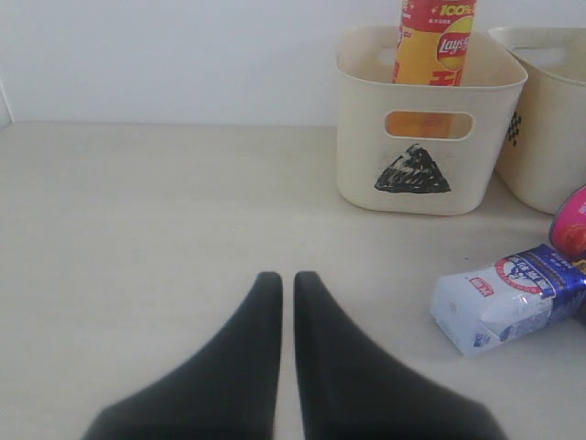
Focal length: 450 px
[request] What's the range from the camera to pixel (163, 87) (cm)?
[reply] The estimated depth of pixel (163, 87) from the camera is 66.9cm.
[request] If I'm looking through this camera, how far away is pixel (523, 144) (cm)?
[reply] The estimated depth of pixel (523, 144) from the camera is 48.6cm.
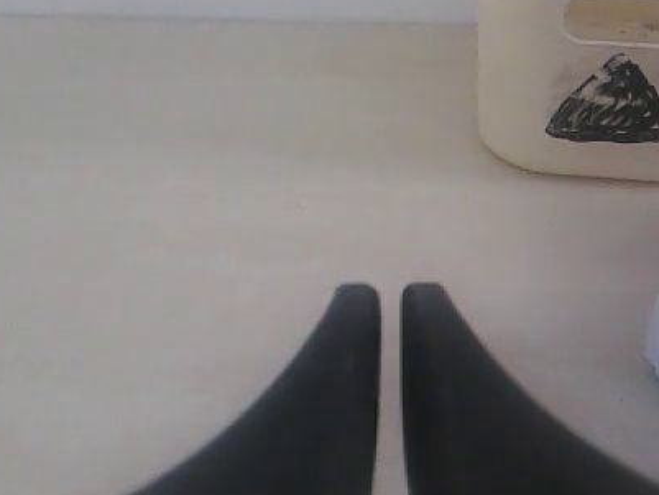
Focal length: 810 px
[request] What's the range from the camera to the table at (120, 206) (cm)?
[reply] The estimated depth of the table at (120, 206) from the camera is 48.0cm.
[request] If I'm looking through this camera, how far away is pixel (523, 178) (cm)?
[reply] The estimated depth of pixel (523, 178) from the camera is 48.7cm.
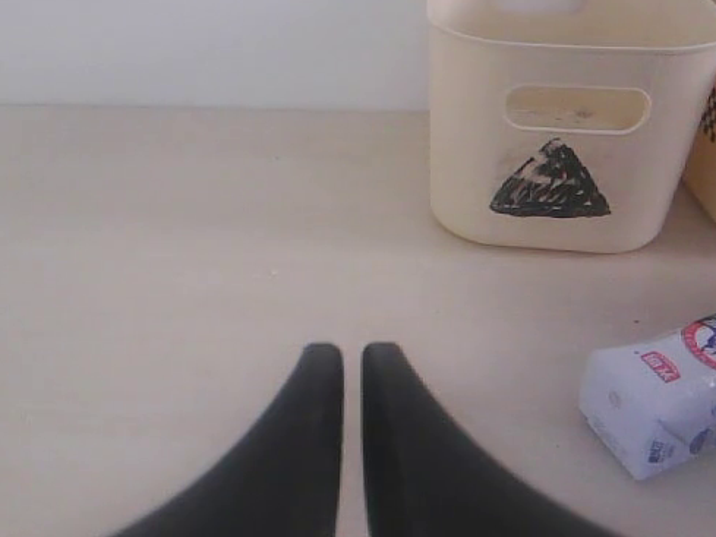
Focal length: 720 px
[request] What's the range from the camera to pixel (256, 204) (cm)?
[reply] The estimated depth of pixel (256, 204) from the camera is 54.4cm.
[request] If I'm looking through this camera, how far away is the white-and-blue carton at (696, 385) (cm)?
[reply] The estimated depth of the white-and-blue carton at (696, 385) from the camera is 32.3cm.
